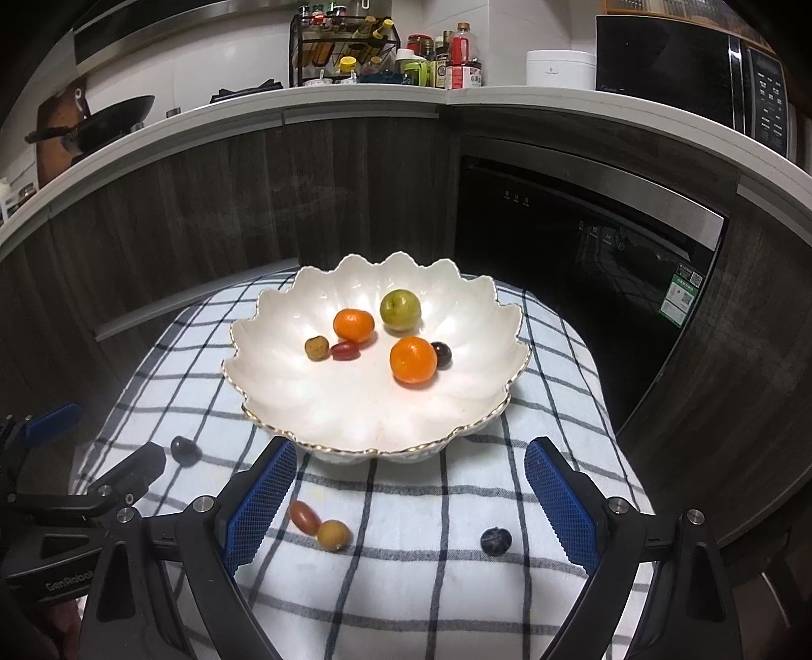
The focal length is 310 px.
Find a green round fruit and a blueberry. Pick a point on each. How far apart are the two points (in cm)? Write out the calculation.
Green round fruit: at (399, 305), depth ~ 34.2 cm
Blueberry: at (495, 541), depth ~ 18.1 cm
Difference in the image plane ~ 19.5 cm
Depth difference = 34.2 - 18.1 = 16.1 cm
Distance = sqrt(difference in the image plane**2 + depth difference**2) = sqrt(19.5**2 + 16.1**2) = 25.3 cm
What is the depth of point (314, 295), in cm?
37.0
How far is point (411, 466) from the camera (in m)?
0.25
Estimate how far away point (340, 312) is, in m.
0.34
